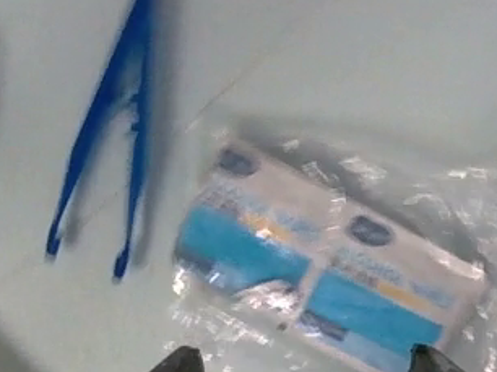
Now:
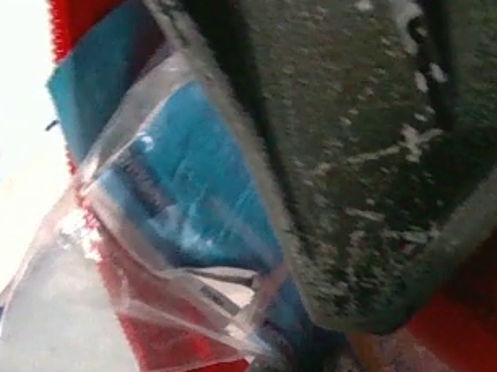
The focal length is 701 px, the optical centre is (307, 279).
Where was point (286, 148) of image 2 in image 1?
moved
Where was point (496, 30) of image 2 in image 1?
moved
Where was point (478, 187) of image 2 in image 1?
moved
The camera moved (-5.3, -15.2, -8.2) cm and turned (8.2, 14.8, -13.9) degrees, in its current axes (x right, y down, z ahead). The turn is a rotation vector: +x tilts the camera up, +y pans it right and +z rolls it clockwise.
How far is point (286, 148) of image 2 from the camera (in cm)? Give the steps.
Same point in image 1: it moved, so can't triangulate
Depth: about 7.5 cm
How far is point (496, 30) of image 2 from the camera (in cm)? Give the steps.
Same point in image 1: it moved, so can't triangulate
Depth: about 5.7 cm
